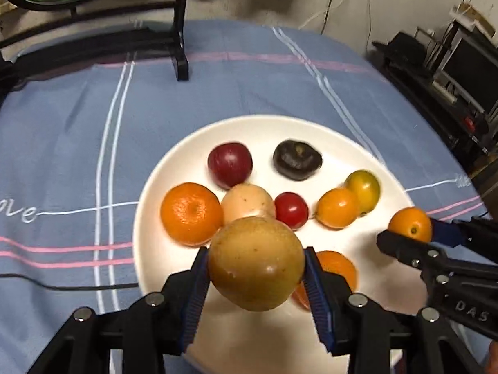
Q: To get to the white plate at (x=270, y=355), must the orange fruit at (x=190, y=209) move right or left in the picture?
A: right
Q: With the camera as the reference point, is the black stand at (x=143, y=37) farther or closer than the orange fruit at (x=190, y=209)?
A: farther
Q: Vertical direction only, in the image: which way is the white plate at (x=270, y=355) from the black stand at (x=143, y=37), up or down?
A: down
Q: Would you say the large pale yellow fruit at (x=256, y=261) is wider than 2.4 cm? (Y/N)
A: Y
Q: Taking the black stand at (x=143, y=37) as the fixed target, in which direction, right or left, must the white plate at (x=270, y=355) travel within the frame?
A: left
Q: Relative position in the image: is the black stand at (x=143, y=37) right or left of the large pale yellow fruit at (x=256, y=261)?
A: left
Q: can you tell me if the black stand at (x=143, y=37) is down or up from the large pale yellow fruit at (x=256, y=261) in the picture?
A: up
